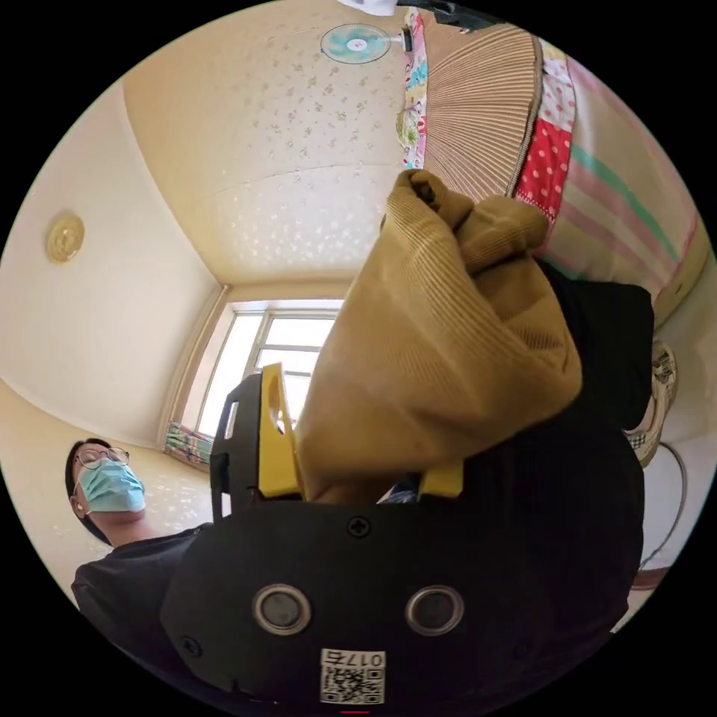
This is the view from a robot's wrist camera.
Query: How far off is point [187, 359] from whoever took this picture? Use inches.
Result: 94.3 inches.
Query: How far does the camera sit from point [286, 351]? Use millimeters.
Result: 2843 millimeters.
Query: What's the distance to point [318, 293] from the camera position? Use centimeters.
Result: 276.7 centimeters.
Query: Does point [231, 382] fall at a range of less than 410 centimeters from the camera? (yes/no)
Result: Yes.
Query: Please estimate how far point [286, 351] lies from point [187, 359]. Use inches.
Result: 58.2 inches.
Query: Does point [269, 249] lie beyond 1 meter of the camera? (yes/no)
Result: Yes.
